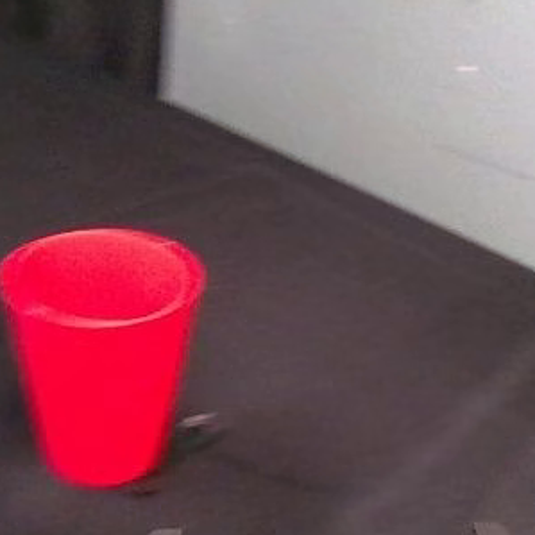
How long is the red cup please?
0.095 meters.
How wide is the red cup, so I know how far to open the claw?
0.061 meters.
